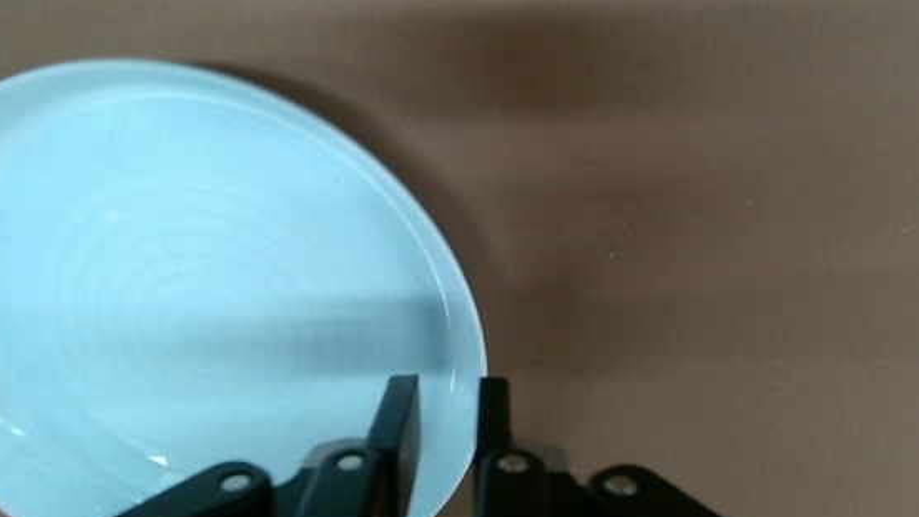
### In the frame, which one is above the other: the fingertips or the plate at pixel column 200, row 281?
the plate at pixel column 200, row 281

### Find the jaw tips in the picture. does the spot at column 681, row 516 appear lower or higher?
lower

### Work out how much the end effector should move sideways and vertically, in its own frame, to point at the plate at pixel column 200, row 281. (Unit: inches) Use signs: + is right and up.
-3.1, 1.0

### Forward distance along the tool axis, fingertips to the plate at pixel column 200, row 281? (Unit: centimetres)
3.8

